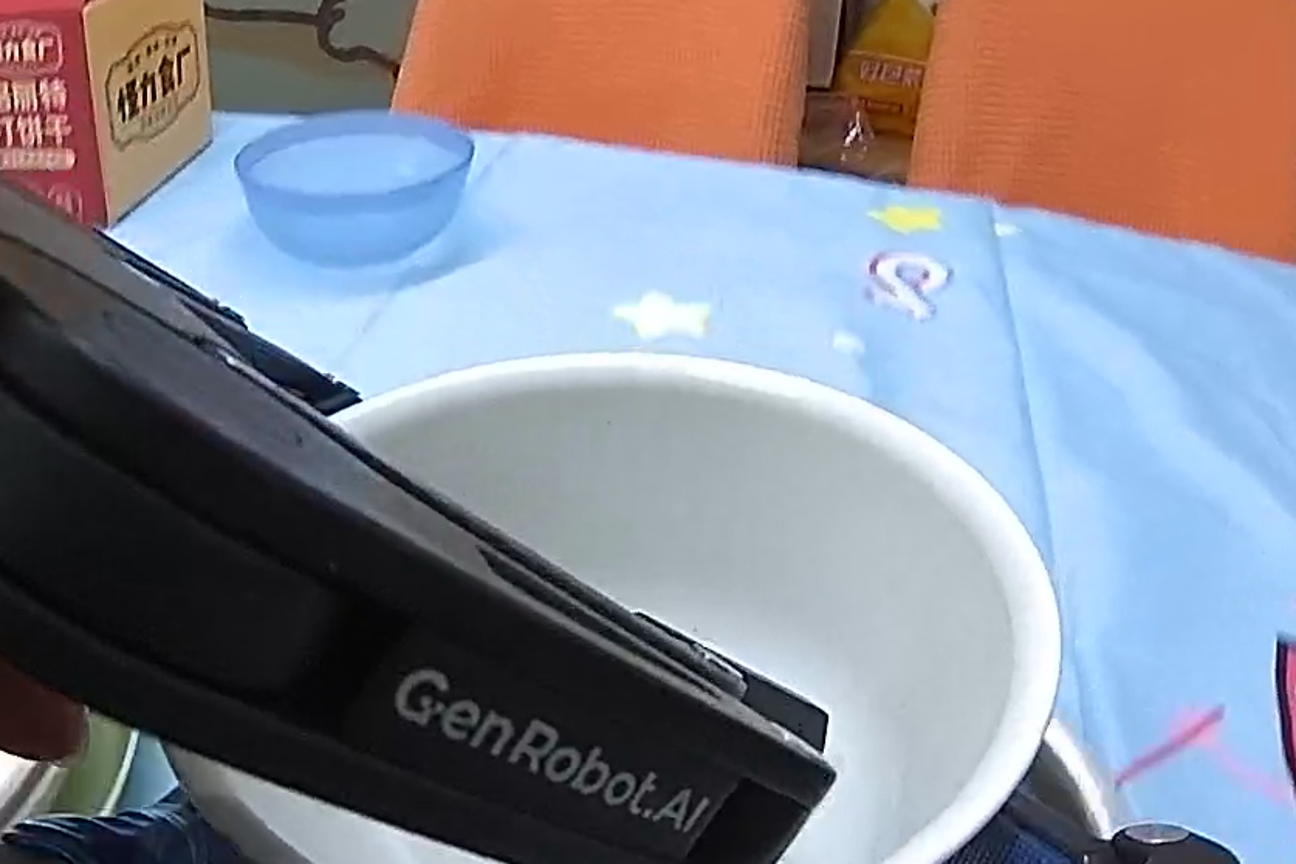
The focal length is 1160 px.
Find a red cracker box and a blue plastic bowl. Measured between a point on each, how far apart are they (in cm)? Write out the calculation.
Red cracker box: at (31, 20), depth ≈ 43.5 cm
Blue plastic bowl: at (322, 203), depth ≈ 42.5 cm
Offset across the image ≈ 17.4 cm
Depth offset = 43.5 - 42.5 = 1.0 cm
Straight-line distance = √(offset across the image² + depth offset²) = √(17.4² + 1.0²) = 17.4 cm
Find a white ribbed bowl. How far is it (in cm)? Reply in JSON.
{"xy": [779, 517], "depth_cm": 16.4}
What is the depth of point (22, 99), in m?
0.456
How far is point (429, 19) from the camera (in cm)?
97.8
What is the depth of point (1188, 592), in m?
0.318
